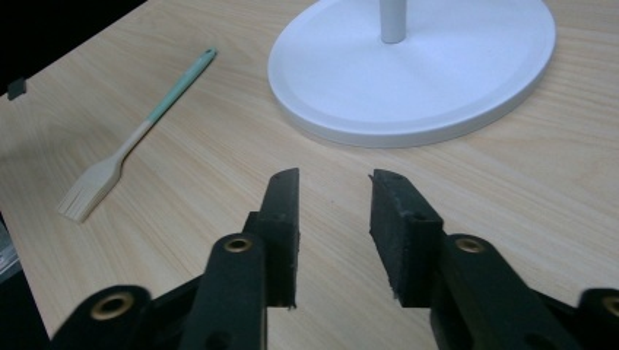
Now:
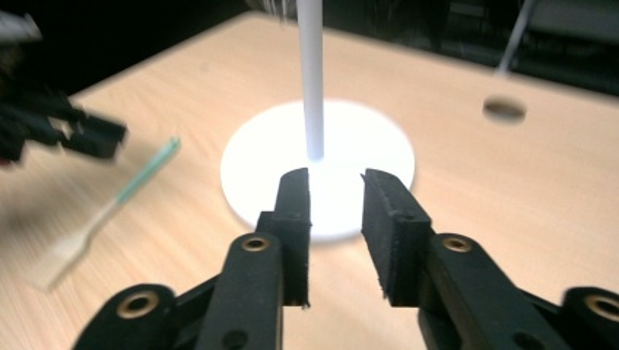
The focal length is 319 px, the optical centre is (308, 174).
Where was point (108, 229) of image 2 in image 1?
[141, 152]
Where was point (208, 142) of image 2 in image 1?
[250, 46]
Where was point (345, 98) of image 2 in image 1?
out of view
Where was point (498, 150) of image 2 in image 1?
out of view
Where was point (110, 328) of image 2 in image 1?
on the gripper
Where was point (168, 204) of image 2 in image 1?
[208, 119]
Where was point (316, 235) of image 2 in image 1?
[410, 135]
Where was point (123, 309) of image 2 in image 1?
on the gripper
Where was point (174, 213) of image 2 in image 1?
[216, 128]
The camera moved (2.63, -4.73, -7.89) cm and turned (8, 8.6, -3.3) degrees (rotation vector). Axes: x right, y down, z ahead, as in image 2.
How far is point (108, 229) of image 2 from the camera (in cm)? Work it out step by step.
Match in image 1: (141, 152)
Lens distortion: small
Without the rotation = (141, 152) rotated by (-8, -8.6, 3.3) degrees = (75, 185)
Parallax in y = 185 − 229 = -44 px
Pixels from centre = 185 − 174 = 11 px
Depth = (focal length × move down − pixels from centre × move ahead) ÷ parallax = (319 × (-4.73) − 11 × (-7.89)) ÷ (-44) = (-1508.87 − (-86.79)) ÷ (-44) = -1422.08 ÷ (-44) = 32.3 cm
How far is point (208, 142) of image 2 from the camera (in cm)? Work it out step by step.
Match in image 1: (250, 46)
Lens distortion: small
Without the rotation = (250, 46) rotated by (-8, -8.6, 3.3) degrees = (209, 87)
Parallax in y = 87 − 142 = -55 px
Pixels from centre = 87 − 174 = -87 px
Depth = (focal length × move down − pixels from centre × move ahead) ÷ parallax = (319 × (-4.73) − (-87) × (-7.89)) ÷ (-55) = (-1508.87 − 686.43) ÷ (-55) = -2195.3 ÷ (-55) = 39.9 cm
